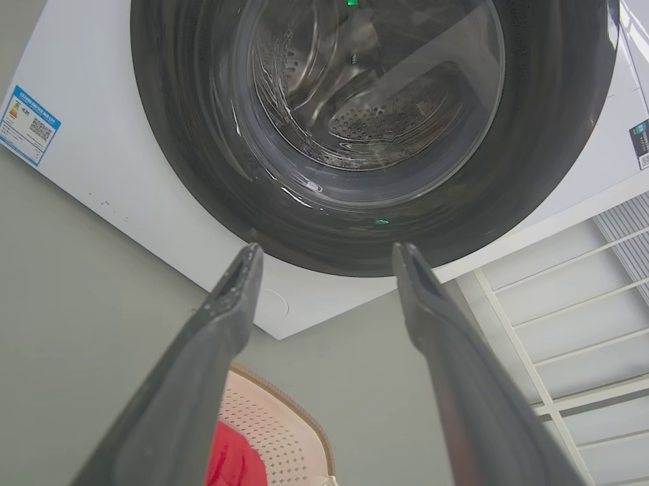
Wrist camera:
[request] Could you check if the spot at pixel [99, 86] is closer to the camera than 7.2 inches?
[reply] no
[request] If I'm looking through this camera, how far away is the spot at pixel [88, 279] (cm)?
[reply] 54.6 centimeters
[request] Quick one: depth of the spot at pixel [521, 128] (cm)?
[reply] 36.2 centimeters
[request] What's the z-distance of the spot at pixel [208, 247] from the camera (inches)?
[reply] 23.4 inches
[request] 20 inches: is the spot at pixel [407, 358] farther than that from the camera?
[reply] yes
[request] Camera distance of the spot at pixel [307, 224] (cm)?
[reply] 48.6 centimeters
